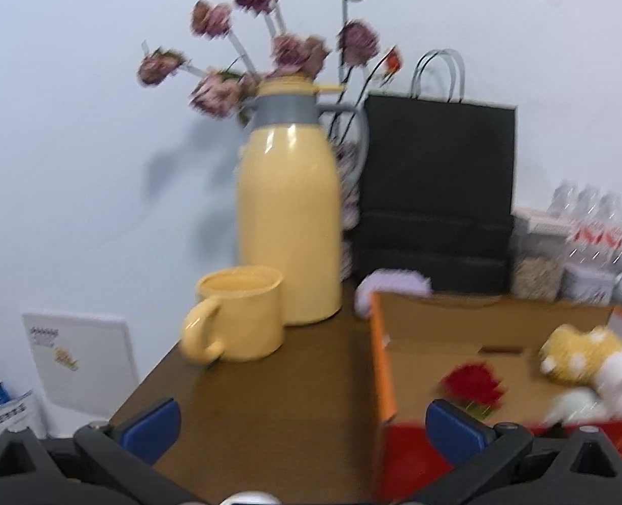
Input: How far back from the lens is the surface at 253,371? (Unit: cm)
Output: I'd say 37.1 cm.
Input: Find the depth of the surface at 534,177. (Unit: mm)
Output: Roughly 649 mm from the viewpoint.
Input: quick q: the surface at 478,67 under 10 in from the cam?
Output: no
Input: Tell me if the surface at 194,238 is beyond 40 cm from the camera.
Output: yes
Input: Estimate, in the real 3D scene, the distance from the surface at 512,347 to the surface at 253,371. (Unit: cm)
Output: The distance is about 30.4 cm.
